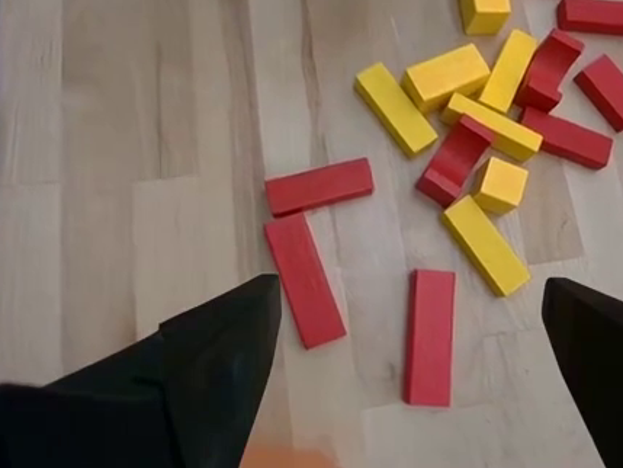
The distance separating the red block at 318,321 and the small yellow block at 453,71 is roughly 8 inches.
